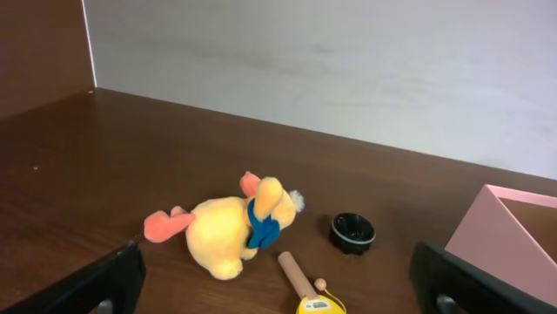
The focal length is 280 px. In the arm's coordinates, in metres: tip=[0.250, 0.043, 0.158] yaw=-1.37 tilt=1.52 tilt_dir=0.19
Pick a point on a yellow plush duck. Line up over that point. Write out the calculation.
Yellow plush duck: at (232, 225)
Spot straight below the gripper: below the picture
Error right in the picture: about -0.027 m
Error up in the picture: about 0.133 m
Picture right, in the arm's axes = (cos(yaw), sin(yaw)) = (cos(-1.37), sin(-1.37)) = (0.199, -0.980)
Picture up, in the arm's axes = (-sin(yaw), cos(yaw)) = (0.980, 0.199)
Move = error right * picture right + error up * picture up = -0.027 * (0.199, -0.980) + 0.133 * (0.980, 0.199) = (0.125, 0.053) m
Goal = tip + move = (0.250, 0.043) + (0.125, 0.053) = (0.375, 0.096) m
Length of the move = sqrt(0.125^2 + 0.053^2) = 0.136 m
Lined up to begin with (within 0.02 m)? 0.136 >= 0.02, so no
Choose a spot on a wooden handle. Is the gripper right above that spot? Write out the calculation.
Wooden handle: at (297, 277)
Spot straight below the gripper: below the picture
Error right in the picture: about 0.041 m
Error up in the picture: about 0.117 m
Picture right, in the arm's axes = (cos(yaw), sin(yaw)) = (cos(-1.37), sin(-1.37)) = (0.199, -0.980)
Picture up, in the arm's axes = (-sin(yaw), cos(yaw)) = (0.980, 0.199)
Move = error right * picture right + error up * picture up = 0.041 * (0.199, -0.980) + 0.117 * (0.980, 0.199) = (0.123, -0.017) m
Goal = tip + move = (0.250, 0.043) + (0.123, -0.017) = (0.373, 0.026) m
Length of the move = sqrt(0.123^2 + (-0.017)^2) = 0.124 m
Lined up (within 0.02 m)? 0.124 >= 0.02, so no
